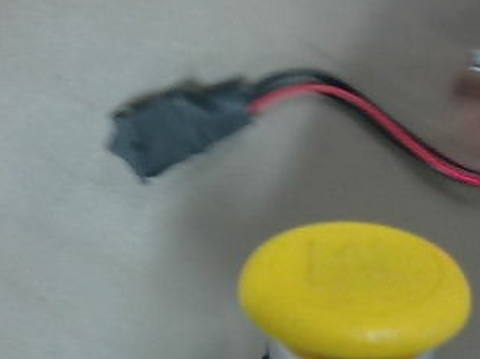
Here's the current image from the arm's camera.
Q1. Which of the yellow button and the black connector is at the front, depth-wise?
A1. the yellow button

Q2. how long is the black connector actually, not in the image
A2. 0.041 m

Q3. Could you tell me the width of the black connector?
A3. 0.018 m

